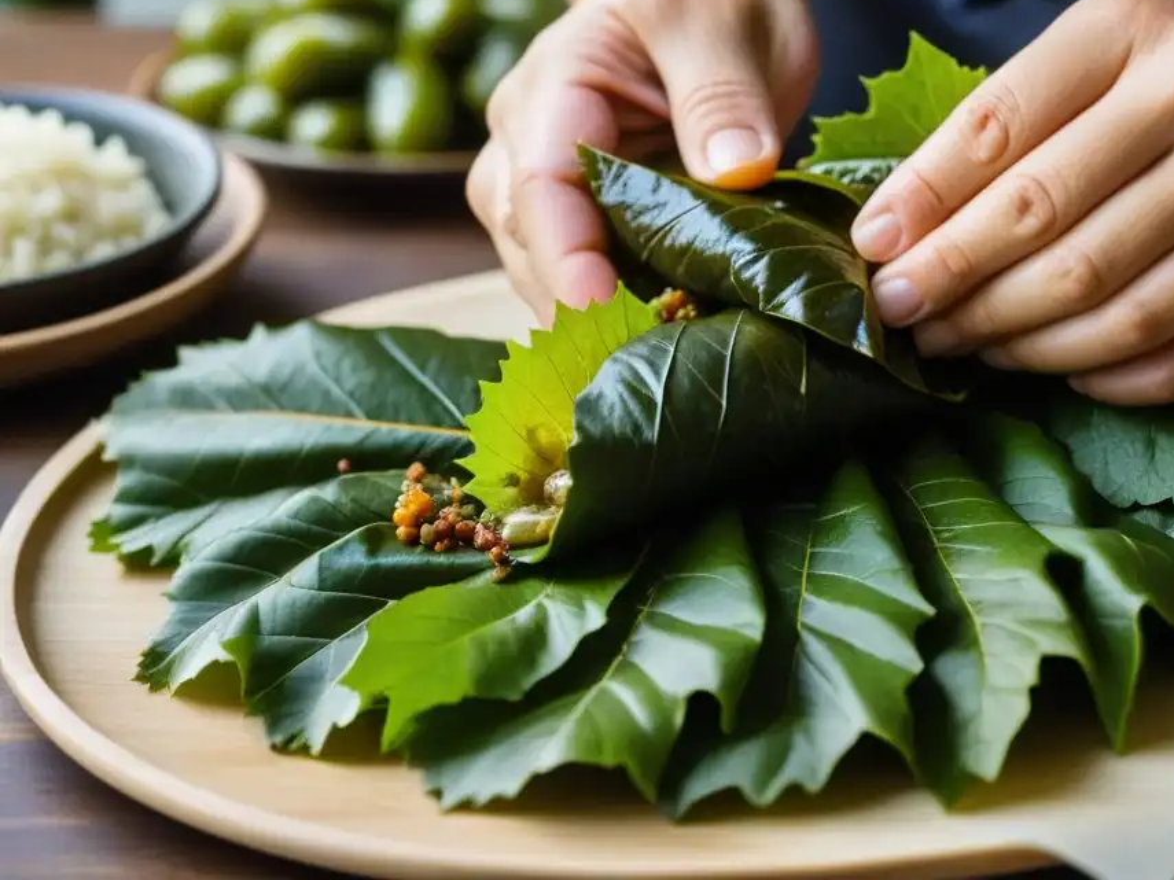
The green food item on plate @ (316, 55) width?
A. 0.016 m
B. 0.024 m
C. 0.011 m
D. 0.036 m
D.
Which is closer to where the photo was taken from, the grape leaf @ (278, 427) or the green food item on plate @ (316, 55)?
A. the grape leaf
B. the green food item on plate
A.
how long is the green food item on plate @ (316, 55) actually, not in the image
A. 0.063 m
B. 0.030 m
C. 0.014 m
A.
